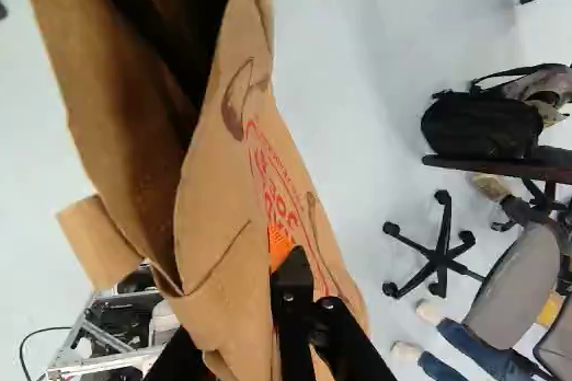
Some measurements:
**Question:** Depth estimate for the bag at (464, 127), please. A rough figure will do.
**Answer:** roughly 1.25 m

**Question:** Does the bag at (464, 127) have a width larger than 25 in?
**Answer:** no

